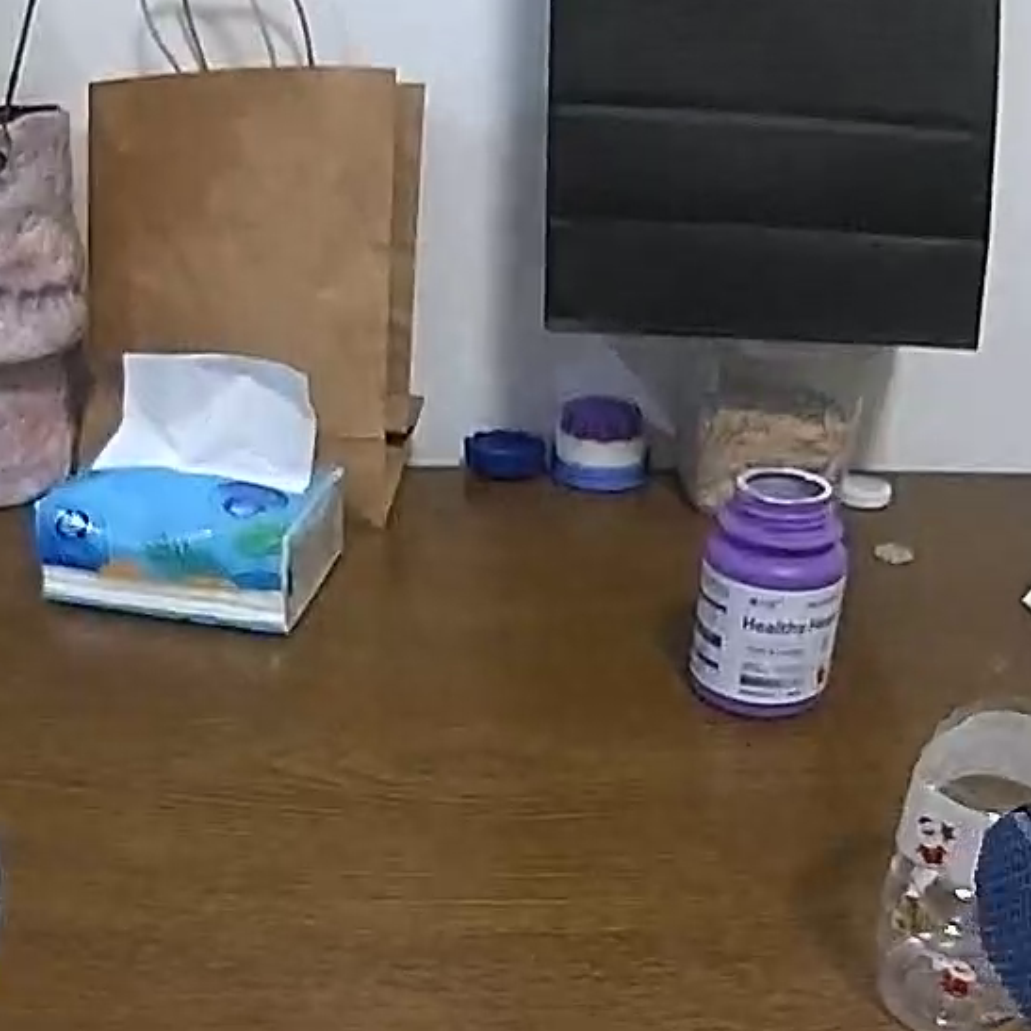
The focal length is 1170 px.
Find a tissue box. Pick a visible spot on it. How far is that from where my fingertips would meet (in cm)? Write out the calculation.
Where the fingertips would meet: at (480, 771), depth ≈ 13.1 cm
Tissue box: at (130, 540), depth ≈ 53.8 cm
Forward = object depth − fingertip depth = 53.8 − 13.1 = 40.7 cm
Right of the fingertips ≈ -16.8 cm
Down from the fingertips ≈ 0.0 cm
Straight-line distance = √(forward² + right² + down²) = √(40.7² + (-16.8)² + 0.0²) = 44.0 cm
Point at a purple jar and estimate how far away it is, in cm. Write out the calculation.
Pixel: (779, 549)
Opposite edges: (701, 582), (841, 602)
Size in pixels = √((841 − 701)² + (602 − 582)²) = 141 px
True size ≈ 6.1 cm
Distance from the camera = focal length × true size / size in pixels = 1170 × 6.1 / 141 = 50.6 cm
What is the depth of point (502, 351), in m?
0.767
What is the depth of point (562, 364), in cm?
77.2
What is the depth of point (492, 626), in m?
0.566
